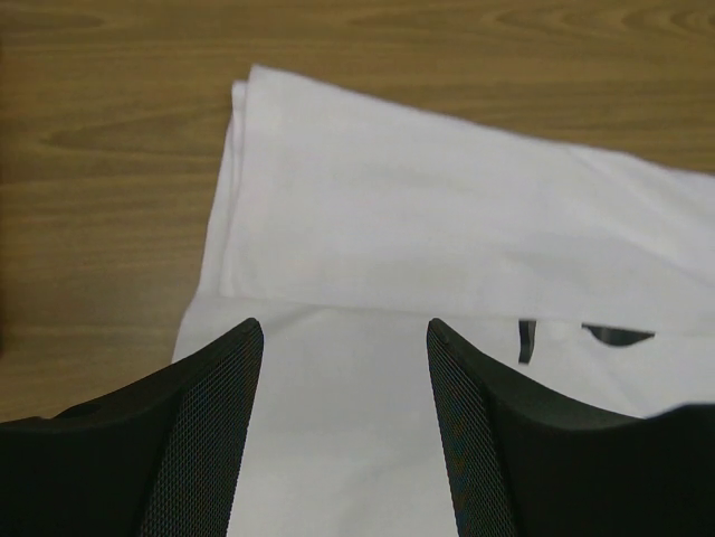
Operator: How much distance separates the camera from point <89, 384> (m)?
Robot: That's 0.25 m.
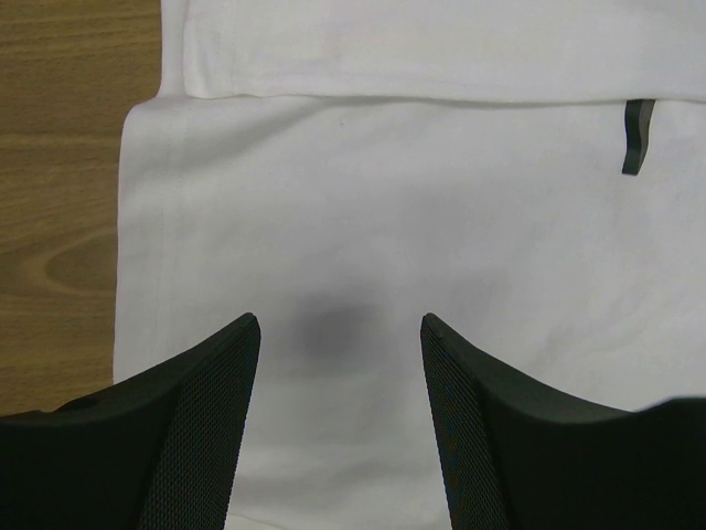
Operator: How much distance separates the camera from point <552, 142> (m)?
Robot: That's 0.18 m.
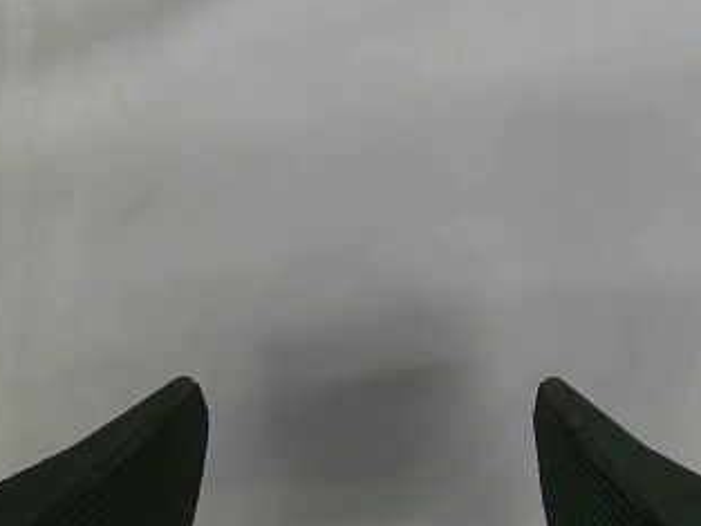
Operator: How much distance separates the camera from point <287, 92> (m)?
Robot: That's 0.17 m.
